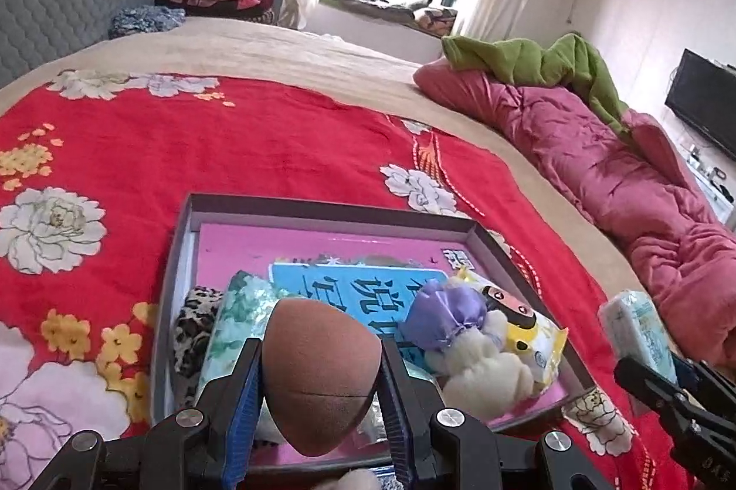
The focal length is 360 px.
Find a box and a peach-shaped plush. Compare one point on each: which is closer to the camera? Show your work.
Box: at (224, 235), depth ≈ 30.0 cm
Peach-shaped plush: at (318, 354), depth ≈ 9.7 cm
Comparison: 9.7 < 30.0
Closer to the camera: peach-shaped plush
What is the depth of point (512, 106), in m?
0.87
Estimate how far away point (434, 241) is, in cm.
37.7
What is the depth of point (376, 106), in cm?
73.2
